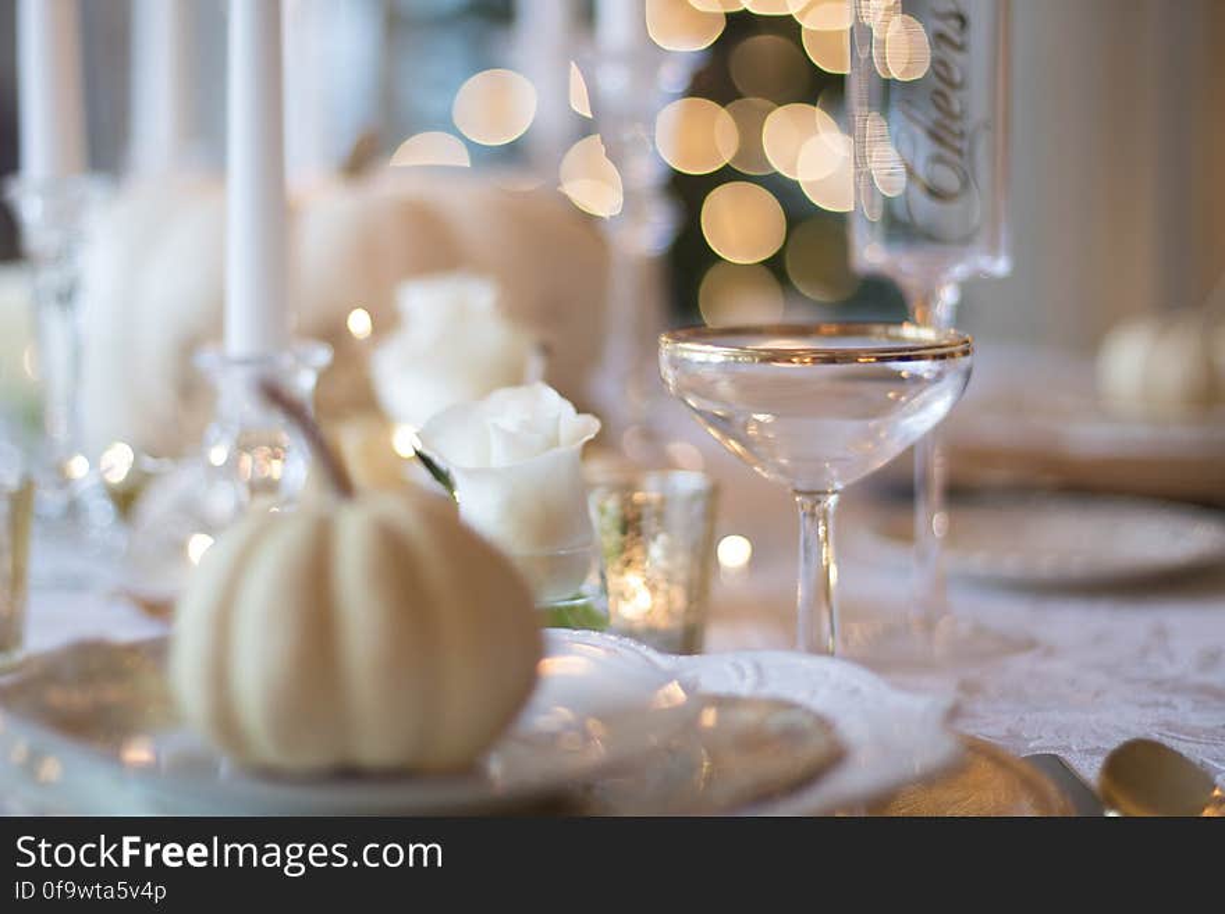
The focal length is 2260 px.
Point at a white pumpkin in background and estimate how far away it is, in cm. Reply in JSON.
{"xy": [325, 277], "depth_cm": 114.5}
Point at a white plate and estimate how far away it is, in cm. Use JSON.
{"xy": [844, 701], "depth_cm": 61.9}
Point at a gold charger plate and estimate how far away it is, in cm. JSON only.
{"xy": [980, 789], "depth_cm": 63.5}
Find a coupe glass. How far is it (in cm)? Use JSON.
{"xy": [816, 419], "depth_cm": 67.7}
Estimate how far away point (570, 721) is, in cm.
60.1
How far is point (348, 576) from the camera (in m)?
0.558
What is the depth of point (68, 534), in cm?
103.9
